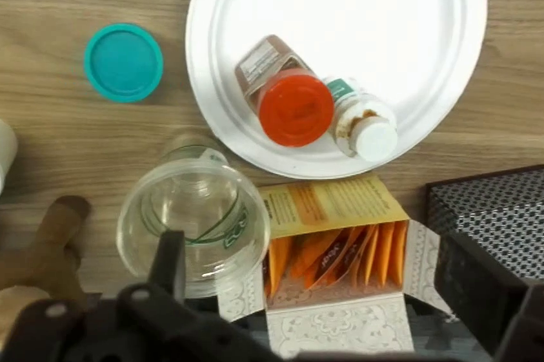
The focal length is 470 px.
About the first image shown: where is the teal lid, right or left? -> left
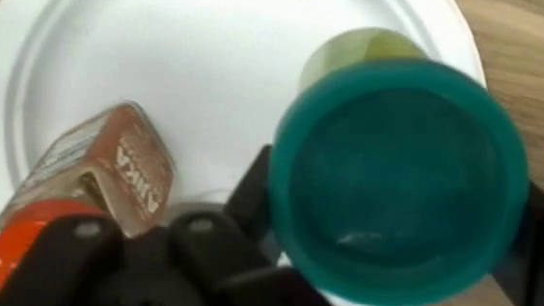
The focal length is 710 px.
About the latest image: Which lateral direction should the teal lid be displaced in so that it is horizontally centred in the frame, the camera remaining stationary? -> left
